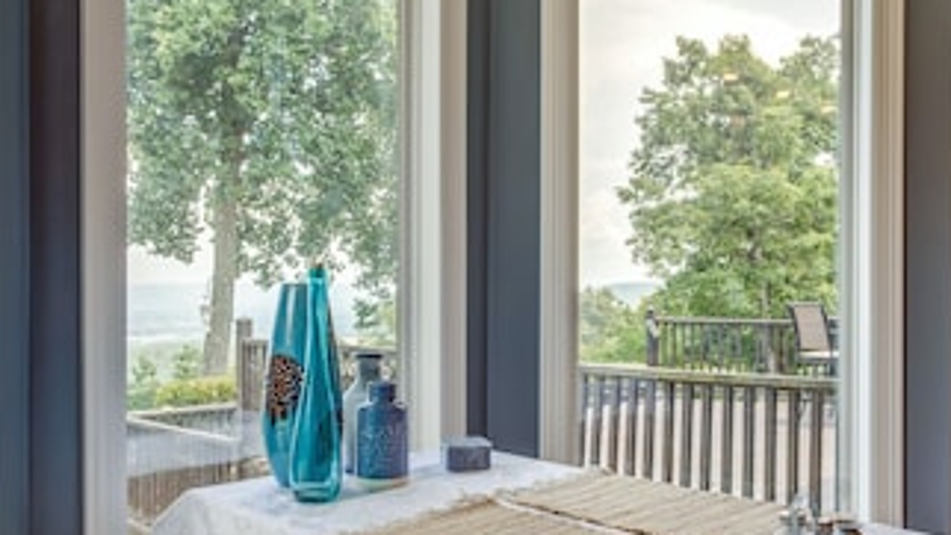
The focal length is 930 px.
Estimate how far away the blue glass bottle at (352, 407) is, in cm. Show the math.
Edges: (372, 348), (344, 471)
Physical size ≈ 23.5 cm
Size in the image = √((372 - 344)² + (471 - 348)²) = 126 px
Distance = focal length · physical size / size in the image = 930 · 23.5 / 126 = 173.5 cm
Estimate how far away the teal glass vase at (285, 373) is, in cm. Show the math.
Edges: (296, 280), (277, 483)
Physical size ≈ 35.9 cm
Size in the image = √((296 - 277)² + (483 - 280)²) = 204 px
Distance = focal length · physical size / size in the image = 930 · 35.9 / 204 = 163.7 cm
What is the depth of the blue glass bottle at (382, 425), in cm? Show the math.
Edges: (384, 380), (381, 482)
Physical size ≈ 18.9 cm
Size in the image = √((384 - 381)² + (482 - 380)²) = 102 px
Distance = focal length · physical size / size in the image = 930 · 18.9 / 102 = 172.3 cm
